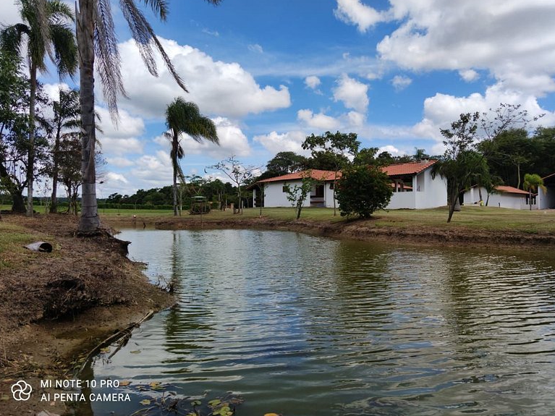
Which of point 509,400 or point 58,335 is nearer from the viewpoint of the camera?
point 509,400

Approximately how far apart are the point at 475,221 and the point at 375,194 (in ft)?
24.3

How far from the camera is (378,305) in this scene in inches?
328

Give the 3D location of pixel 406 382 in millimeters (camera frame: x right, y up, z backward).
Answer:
(1530, -2071, -4631)

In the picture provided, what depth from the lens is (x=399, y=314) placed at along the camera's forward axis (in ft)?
25.0

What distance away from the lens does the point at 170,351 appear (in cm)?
574

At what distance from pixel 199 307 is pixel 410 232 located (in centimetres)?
1748

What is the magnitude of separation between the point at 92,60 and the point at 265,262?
8950 mm

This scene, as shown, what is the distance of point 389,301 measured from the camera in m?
8.70

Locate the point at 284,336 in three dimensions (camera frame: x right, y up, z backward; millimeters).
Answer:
(107, -2101, -6359)

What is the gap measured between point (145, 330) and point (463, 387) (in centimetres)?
489

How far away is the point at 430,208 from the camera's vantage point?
1641 inches

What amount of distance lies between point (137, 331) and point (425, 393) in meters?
4.59

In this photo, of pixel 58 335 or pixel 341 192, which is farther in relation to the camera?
pixel 341 192

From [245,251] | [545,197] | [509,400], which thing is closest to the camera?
[509,400]

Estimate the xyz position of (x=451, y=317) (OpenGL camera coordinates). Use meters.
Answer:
(3.28, -2.08, -7.37)

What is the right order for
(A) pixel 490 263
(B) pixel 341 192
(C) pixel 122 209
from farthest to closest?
(C) pixel 122 209 → (B) pixel 341 192 → (A) pixel 490 263

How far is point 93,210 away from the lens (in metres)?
12.0

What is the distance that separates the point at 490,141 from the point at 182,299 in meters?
22.2

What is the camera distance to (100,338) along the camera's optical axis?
603 cm

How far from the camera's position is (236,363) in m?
5.25

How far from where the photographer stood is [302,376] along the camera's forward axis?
4816 mm

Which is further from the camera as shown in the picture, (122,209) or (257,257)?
(122,209)
